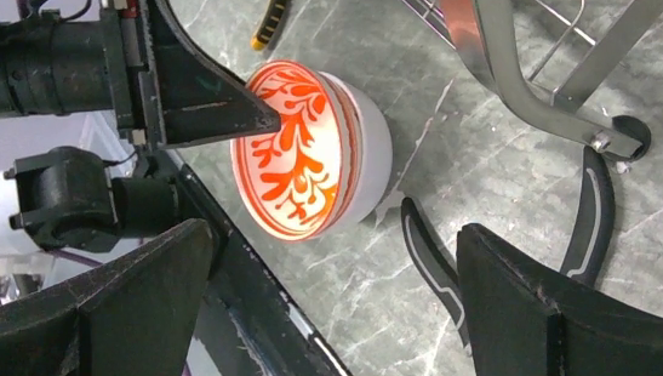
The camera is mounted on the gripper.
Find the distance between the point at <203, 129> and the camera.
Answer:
about 0.341 m
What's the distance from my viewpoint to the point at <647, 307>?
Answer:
about 0.249 m
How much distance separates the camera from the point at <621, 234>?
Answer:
about 0.258 m
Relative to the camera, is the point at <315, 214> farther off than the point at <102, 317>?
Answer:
yep
